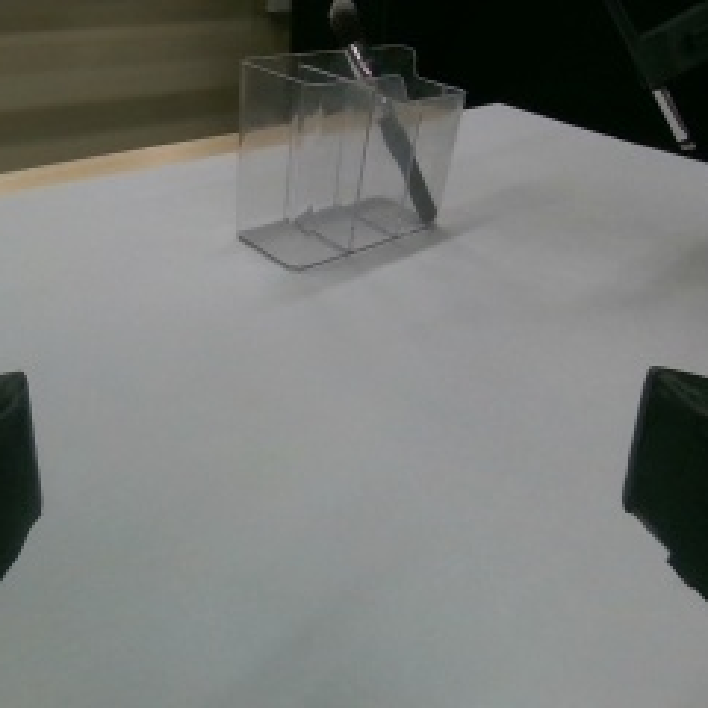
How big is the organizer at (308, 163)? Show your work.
True span ~ 12.0 cm
Edge pixels: (351, 48), (351, 252)
Span in pixels = 252 - 48 = 204 px
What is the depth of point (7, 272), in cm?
33.5
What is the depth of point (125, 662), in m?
0.169
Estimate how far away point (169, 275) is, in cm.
34.3
